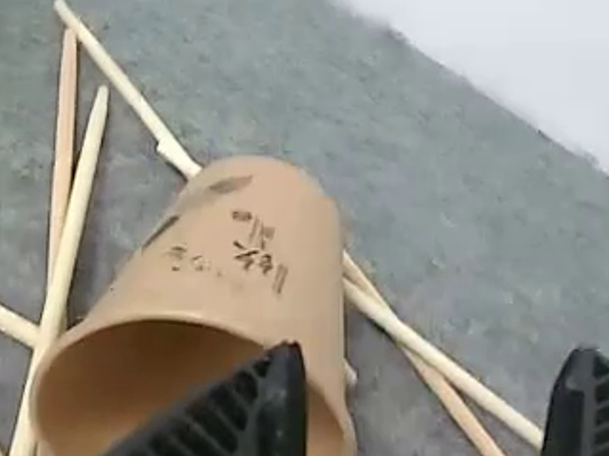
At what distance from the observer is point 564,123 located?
43.9 centimetres

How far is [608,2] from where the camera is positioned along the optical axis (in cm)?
39.6

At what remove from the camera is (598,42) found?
40.9 centimetres

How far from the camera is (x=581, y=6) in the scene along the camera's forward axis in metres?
0.404

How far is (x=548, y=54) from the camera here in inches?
16.66

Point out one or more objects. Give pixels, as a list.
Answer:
- cup (201, 331)

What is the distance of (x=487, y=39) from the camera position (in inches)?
17.09

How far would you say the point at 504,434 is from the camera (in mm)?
298
